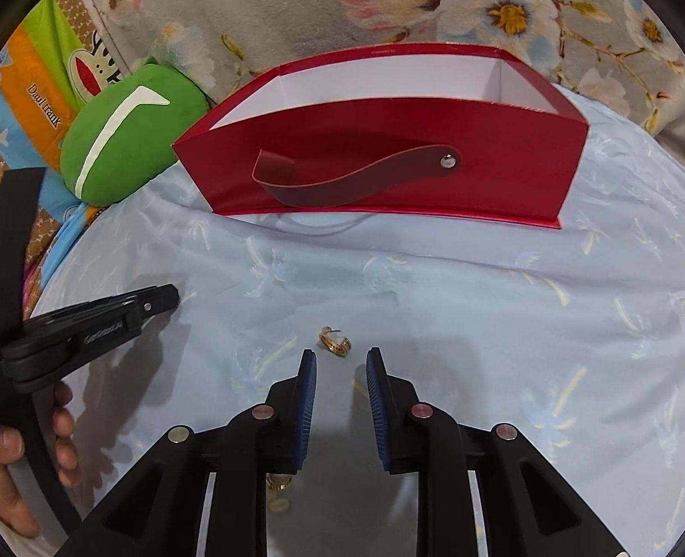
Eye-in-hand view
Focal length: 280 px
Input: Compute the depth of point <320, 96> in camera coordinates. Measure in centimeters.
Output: ~35.2cm
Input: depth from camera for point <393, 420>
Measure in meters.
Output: ~0.071m
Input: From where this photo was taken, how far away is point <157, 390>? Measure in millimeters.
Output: ~145mm
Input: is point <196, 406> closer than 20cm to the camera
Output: Yes
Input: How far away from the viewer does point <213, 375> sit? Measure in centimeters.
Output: ~14.7cm
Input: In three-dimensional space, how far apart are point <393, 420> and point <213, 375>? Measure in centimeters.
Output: ~12.0cm
